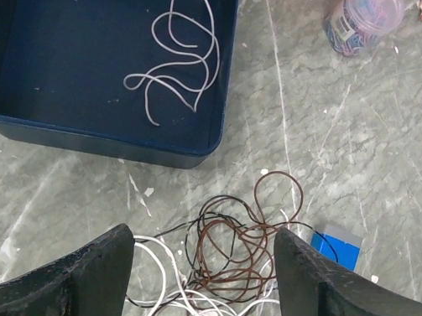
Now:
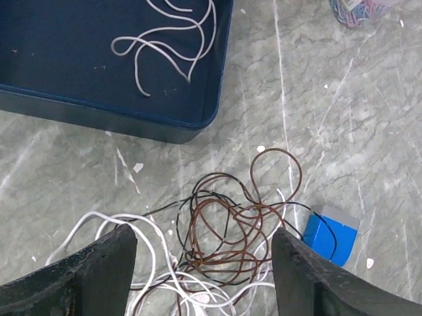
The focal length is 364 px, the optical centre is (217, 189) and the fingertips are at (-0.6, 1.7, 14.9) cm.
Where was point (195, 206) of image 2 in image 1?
[203, 227]
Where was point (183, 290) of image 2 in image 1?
[192, 307]
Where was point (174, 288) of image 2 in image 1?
[183, 306]
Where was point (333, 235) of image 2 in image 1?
[335, 254]
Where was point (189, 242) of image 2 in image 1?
[197, 261]
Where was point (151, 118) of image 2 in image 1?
[160, 146]
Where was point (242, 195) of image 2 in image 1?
[247, 216]
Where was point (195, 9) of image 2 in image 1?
[200, 45]
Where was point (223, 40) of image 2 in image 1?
[226, 72]
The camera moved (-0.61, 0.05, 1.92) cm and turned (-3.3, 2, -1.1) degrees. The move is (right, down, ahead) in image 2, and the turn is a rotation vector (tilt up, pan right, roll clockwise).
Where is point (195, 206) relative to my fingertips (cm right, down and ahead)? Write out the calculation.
Match in image 1: (203, 227)
Lens distortion: small
Without the rotation = (203, 227) rotated by (3.3, -2, 1.1) degrees = (190, 206)
Parallax in x = 190 − 195 = -5 px, too small to triangulate
Depth ≈ 31.1 cm
Right of the camera = (x − centre x) × depth / focal length = (195 − 217) × 31.1 / 364 = -1.9 cm
Down from the camera = (y − centre y) × depth / focal length = (206 − 189) × 31.1 / 364 = 1.5 cm
From the fingertips = (right, down, depth) − fingertips = (-1.9, 1.5, 31.1) − (-0.6, 1.7, 14.9) = (-1.3, -0.2, 16.2) cm
Between the fingers? no
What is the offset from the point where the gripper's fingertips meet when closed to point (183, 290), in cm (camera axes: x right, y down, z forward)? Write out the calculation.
Match in image 1: (192, 307)
Lens distortion: small
Without the rotation = (192, 307) rotated by (3.3, -2, 1.1) degrees = (178, 284)
Parallax in y = 284 − 290 = -6 px, too small to triangulate
Depth ≈ 29.1 cm
Right of the camera = (x − centre x) × depth / focal length = (183 − 217) × 29.1 / 364 = -2.7 cm
Down from the camera = (y − centre y) × depth / focal length = (290 − 189) × 29.1 / 364 = 8.1 cm
From the fingertips = (right, down, depth) − fingertips = (-2.7, 8.1, 29.1) − (-0.6, 1.7, 14.9) = (-2.1, 6.4, 14.2) cm
Between the fingers? no
